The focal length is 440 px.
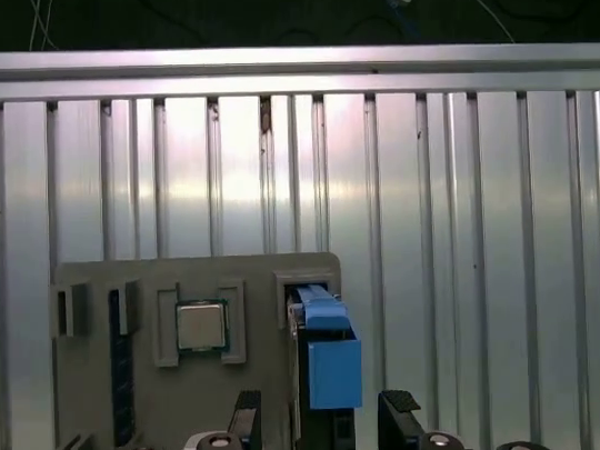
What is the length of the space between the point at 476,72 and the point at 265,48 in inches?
6.53

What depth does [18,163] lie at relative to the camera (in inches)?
12.81

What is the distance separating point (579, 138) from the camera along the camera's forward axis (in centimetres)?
34.9

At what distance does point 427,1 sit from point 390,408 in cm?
130.1

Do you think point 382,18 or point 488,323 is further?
point 382,18

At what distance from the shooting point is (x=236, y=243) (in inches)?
12.99

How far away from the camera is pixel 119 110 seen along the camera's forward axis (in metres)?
0.331

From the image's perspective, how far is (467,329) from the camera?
0.337 metres

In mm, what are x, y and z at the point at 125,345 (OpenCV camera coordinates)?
(-123, 84, 304)

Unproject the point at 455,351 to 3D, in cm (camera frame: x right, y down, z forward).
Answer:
(11.9, 9.7, 33.6)

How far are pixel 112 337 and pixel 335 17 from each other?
1.121 m

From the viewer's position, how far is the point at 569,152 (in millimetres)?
350

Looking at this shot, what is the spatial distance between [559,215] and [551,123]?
7.2 centimetres

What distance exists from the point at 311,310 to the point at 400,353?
18.6 cm

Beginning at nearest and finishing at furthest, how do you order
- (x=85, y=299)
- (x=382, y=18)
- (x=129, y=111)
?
(x=85, y=299) < (x=129, y=111) < (x=382, y=18)

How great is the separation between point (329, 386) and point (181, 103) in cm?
24.7

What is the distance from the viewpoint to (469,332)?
337 mm

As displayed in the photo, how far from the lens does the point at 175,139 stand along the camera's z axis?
0.333m

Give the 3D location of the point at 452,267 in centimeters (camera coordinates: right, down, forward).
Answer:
(11.8, 3.3, 34.0)

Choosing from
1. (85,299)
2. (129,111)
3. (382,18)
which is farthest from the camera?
(382,18)

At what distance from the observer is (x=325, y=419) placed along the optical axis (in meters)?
0.173

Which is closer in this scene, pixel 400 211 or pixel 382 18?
pixel 400 211

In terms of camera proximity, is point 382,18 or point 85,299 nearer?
point 85,299
